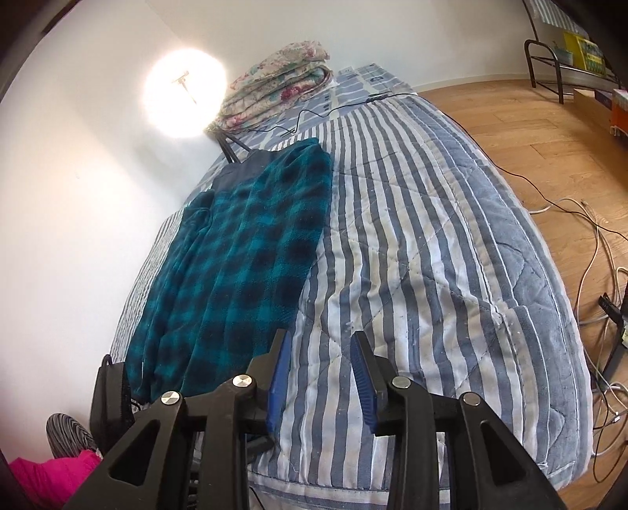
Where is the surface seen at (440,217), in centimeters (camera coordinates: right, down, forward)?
(13.6, -5.6, 23.3)

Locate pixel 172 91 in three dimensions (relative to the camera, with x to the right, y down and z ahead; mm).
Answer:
(-540, -673, 607)

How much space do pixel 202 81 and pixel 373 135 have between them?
653 millimetres

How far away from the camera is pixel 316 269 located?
0.286m

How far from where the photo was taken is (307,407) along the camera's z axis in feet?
0.635

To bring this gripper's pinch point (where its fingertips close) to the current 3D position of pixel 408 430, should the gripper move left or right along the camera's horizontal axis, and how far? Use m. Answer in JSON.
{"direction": "right", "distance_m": 0.025}

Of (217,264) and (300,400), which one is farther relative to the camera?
(217,264)

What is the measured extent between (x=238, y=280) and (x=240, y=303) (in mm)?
40

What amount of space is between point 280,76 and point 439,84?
3.834 feet

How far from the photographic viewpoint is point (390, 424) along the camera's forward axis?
6.2 centimetres

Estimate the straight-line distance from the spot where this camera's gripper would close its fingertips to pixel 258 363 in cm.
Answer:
5.0

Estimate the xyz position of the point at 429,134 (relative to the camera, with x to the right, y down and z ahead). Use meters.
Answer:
(0.198, -0.231, 0.336)

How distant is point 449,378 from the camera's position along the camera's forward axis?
0.150 m

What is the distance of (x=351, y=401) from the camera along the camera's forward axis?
180mm

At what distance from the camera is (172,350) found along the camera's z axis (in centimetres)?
32.5

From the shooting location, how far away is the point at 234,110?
1035 millimetres

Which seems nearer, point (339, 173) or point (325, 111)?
point (339, 173)

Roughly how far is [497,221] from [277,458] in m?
0.325

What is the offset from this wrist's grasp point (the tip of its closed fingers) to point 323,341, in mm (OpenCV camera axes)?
(7, 35, 102)

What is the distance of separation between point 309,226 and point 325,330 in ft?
0.458

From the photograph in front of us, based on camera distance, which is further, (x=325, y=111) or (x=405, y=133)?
(x=325, y=111)

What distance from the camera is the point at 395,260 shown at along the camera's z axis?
0.233m

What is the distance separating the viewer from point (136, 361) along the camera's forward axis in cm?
34.1

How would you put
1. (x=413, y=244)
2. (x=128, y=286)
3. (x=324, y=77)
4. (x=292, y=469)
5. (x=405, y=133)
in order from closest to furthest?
(x=292, y=469) → (x=413, y=244) → (x=405, y=133) → (x=128, y=286) → (x=324, y=77)

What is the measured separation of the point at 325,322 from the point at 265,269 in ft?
0.365

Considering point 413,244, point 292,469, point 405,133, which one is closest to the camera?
point 292,469

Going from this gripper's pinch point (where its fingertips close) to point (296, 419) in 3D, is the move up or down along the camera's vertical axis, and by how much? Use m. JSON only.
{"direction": "down", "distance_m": 0.101}
